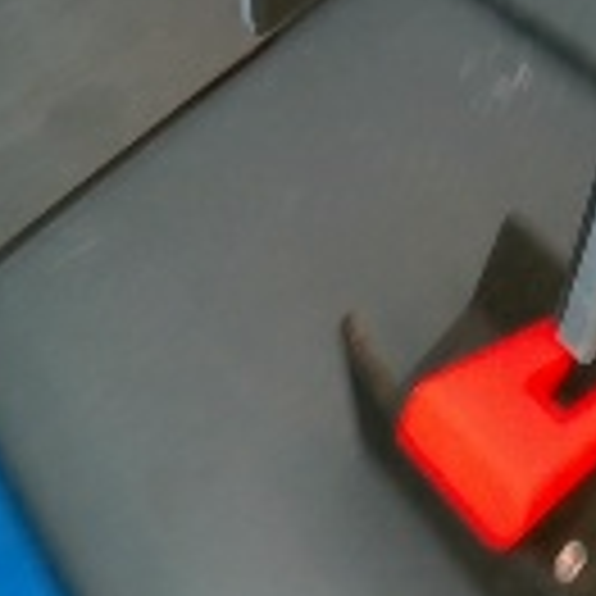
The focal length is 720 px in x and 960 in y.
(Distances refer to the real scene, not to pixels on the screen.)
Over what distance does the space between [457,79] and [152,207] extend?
0.19m

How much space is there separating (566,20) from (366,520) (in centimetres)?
26.1

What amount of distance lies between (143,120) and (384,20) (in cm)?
16.4

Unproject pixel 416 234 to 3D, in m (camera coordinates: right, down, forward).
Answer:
(0.065, -0.026, 0.385)

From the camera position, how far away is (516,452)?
0.24 m

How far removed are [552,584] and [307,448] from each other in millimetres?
138

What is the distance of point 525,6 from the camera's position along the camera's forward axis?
1.425 feet

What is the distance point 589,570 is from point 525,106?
0.22 meters

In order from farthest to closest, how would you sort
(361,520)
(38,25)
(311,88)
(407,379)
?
(311,88) > (38,25) > (407,379) > (361,520)

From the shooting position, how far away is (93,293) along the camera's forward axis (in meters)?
0.40

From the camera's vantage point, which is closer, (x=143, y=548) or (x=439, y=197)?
(x=143, y=548)

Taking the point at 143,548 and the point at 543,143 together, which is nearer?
the point at 143,548

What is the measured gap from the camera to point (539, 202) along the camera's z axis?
0.38 m

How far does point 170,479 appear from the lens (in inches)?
13.53

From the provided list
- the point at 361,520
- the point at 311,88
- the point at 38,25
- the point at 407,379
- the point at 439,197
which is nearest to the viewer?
the point at 361,520

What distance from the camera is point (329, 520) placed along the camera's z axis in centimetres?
32.0

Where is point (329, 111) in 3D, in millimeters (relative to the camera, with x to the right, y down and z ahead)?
(20, -86, 439)

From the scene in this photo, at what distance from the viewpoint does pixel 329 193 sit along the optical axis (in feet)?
1.34

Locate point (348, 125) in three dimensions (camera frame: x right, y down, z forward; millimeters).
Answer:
(31, -79, 431)

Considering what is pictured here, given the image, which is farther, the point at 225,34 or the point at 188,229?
the point at 225,34

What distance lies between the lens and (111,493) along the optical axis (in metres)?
0.35

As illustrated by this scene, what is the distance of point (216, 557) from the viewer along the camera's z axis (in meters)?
0.32

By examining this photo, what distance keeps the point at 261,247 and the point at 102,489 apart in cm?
12.5
